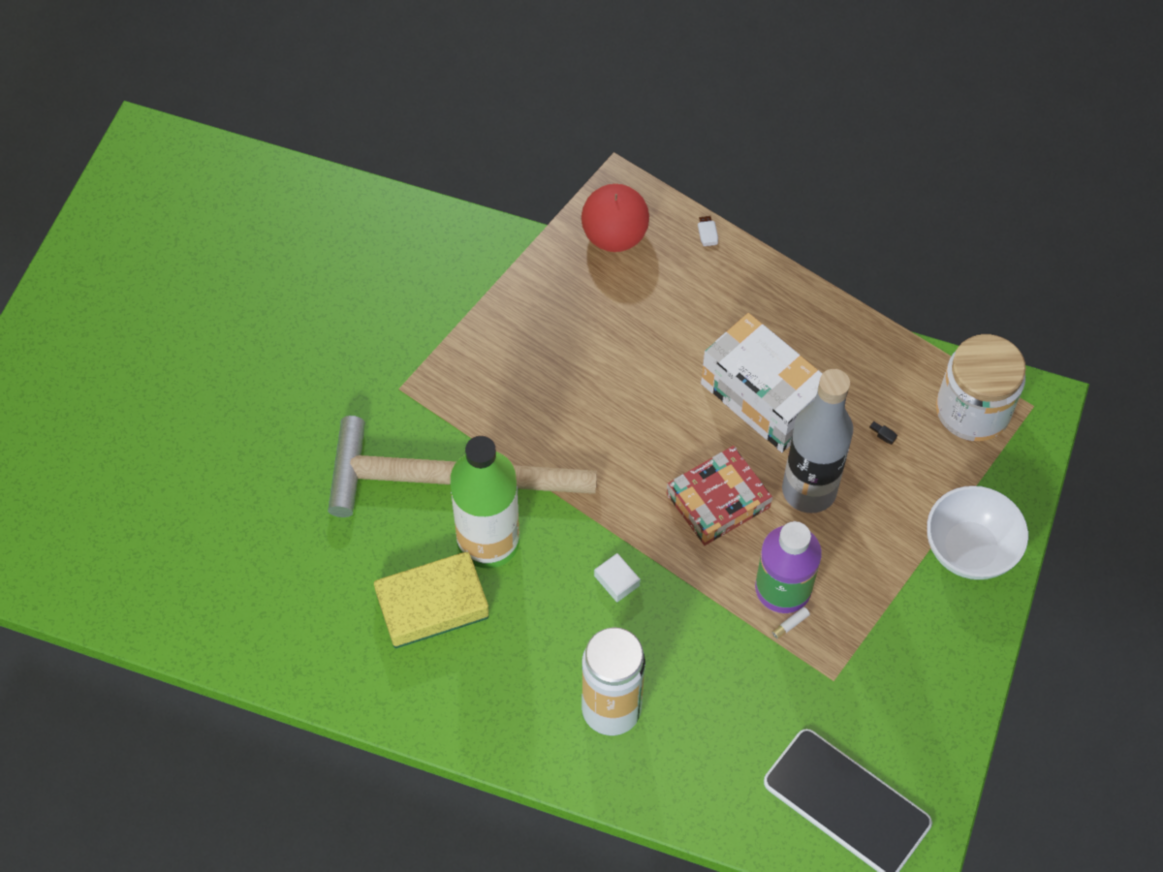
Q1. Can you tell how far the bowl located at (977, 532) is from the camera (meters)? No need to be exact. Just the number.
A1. 2.1

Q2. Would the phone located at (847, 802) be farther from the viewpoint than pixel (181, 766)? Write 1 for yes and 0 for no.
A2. 0

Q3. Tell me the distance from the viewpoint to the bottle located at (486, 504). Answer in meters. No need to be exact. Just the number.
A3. 2.0

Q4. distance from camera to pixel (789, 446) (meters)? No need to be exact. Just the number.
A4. 2.2

